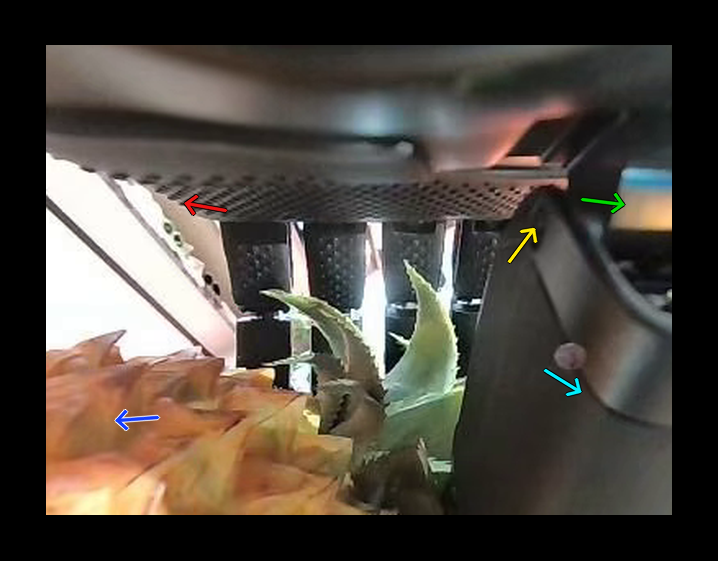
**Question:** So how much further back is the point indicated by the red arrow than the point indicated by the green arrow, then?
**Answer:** 3.0 cm

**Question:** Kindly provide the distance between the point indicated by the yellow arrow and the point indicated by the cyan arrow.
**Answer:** 2.0 cm

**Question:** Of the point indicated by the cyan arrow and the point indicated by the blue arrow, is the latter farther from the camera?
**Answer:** yes

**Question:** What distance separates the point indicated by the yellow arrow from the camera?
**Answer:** 6.1 cm

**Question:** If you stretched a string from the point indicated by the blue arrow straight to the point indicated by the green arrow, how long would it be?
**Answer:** 7.8 cm

